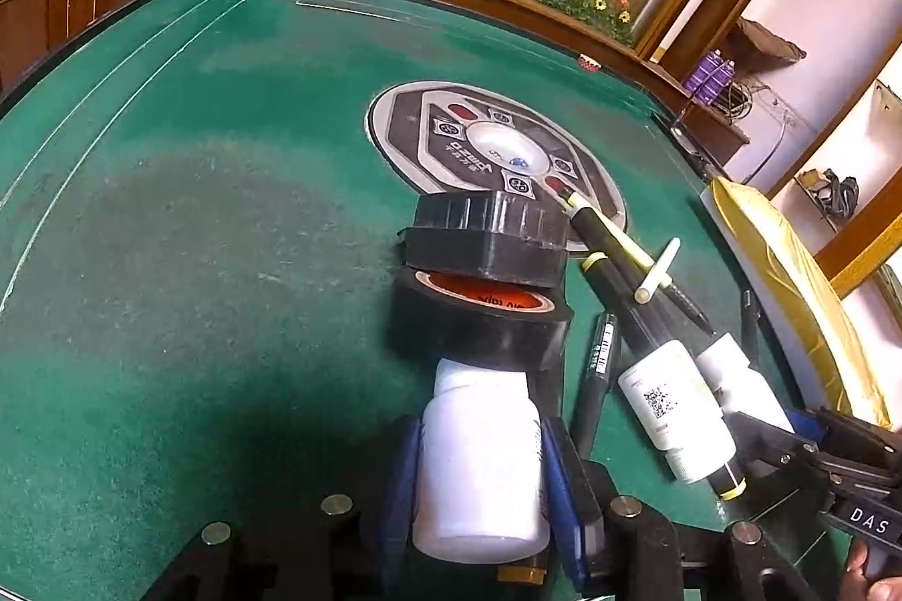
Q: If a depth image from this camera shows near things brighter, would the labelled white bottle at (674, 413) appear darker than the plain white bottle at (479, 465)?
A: Yes.
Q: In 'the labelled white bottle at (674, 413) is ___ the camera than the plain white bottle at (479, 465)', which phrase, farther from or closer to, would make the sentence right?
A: Farther from.
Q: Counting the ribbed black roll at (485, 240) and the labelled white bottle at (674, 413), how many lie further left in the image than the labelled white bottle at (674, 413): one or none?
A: One.
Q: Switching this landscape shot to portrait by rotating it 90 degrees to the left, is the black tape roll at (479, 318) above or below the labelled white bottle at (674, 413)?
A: Below.
